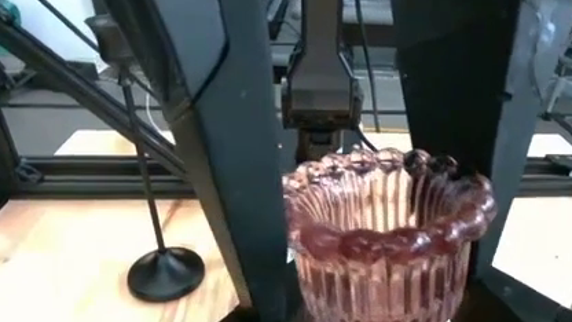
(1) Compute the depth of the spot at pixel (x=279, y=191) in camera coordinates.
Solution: The depth is 0.070 m.
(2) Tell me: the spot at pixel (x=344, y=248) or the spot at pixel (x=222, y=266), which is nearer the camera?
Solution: The spot at pixel (x=344, y=248) is the nearer one.
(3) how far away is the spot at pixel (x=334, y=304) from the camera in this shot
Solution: Roughly 0.074 m.
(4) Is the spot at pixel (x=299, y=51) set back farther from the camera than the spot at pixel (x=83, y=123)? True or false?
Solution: false
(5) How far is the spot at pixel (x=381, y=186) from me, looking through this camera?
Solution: Depth: 0.093 m.
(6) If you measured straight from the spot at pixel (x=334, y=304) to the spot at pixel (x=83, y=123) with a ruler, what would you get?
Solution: Roughly 2.941 m.
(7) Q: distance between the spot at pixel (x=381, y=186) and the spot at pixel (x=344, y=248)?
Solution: They're about 0.029 m apart.
